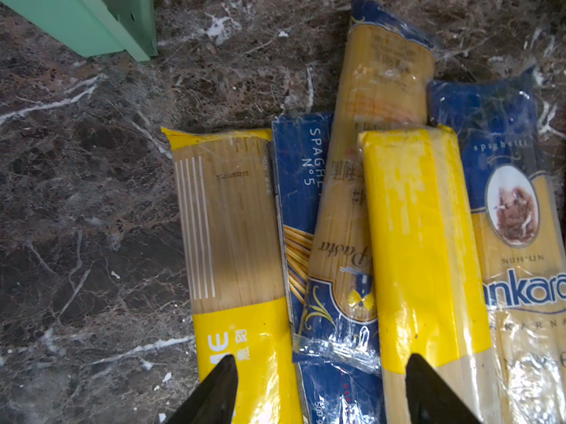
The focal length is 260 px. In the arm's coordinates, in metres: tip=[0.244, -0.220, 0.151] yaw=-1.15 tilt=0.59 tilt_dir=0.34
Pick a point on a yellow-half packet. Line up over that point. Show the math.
Yellow-half packet: pixel (416, 237)
Where the gripper would land: (310, 316)
Gap right in the image ≈ 0.066 m
Gap up in the image ≈ 0.048 m
Image right, in the arm's axes = (cos(yaw), sin(yaw)) = (cos(-1.15), sin(-1.15)) = (0.408, -0.913)
Image up, in the arm's axes = (-sin(yaw), cos(yaw)) = (0.913, 0.408)
Move = gap right × image right + gap up × image up = 0.066 × (0.408, -0.913) + 0.048 × (0.913, 0.408) = (0.071, -0.041) m
New position = tip + move = (0.244, -0.220) + (0.071, -0.041) = (0.315, -0.261) m
Distance to move = √(0.071² + (-0.041)²) = 0.082 m
Already lined up (within 0.02 m)? 0.082 ≥ 0.02, so no
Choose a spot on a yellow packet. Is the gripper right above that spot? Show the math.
Yellow packet: pixel (238, 245)
Where the gripper would land: (310, 316)
Gap right in the image ≈ -0.058 m
Gap up in the image ≈ 0.047 m
Image right, in the arm's axes = (cos(yaw), sin(yaw)) = (cos(-1.15), sin(-1.15)) = (0.408, -0.913)
Image up, in the arm's axes = (-sin(yaw), cos(yaw)) = (0.913, 0.408)
Move = gap right × image right + gap up × image up = -0.058 × (0.408, -0.913) + 0.047 × (0.913, 0.408) = (0.019, 0.072) m
New position = tip + move = (0.244, -0.220) + (0.019, 0.072) = (0.263, -0.148) m
Distance to move = √(0.019² + 0.072²) = 0.074 m
Lined up (within 0.02 m)? 0.074 ≥ 0.02, so no
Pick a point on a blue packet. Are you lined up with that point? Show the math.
Blue packet: pixel (337, 408)
Where the gripper would land: (310, 316)
Gap right in the image ≈ 0.020 m
Gap up in the image ≈ -0.068 m
Image right, in the arm's axes = (cos(yaw), sin(yaw)) = (cos(-1.15), sin(-1.15)) = (0.408, -0.913)
Image up, in the arm's axes = (-sin(yaw), cos(yaw)) = (0.913, 0.408)
Move = gap right × image right + gap up × image up = 0.020 × (0.408, -0.913) + (-0.068) × (0.913, 0.408) = (-0.054, -0.046) m
New position = tip + move = (0.244, -0.220) + (-0.054, -0.046) = (0.190, -0.266) m
Distance to move = √((-0.054)² + (-0.046)²) = 0.071 m
Lined up (within 0.02 m)? 0.071 ≥ 0.02, so no
